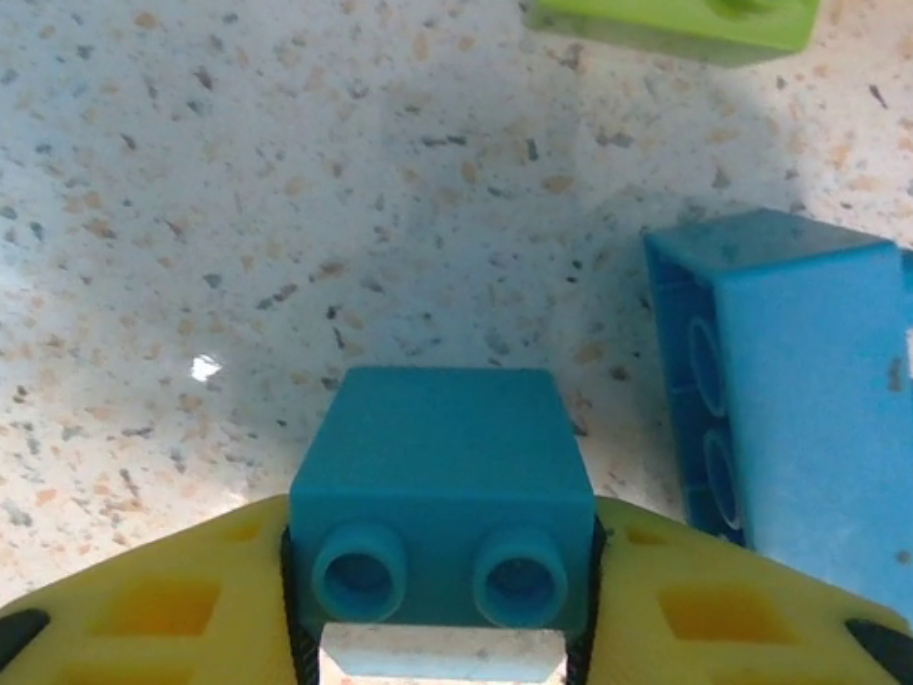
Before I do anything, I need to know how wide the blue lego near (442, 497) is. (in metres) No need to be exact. 0.03
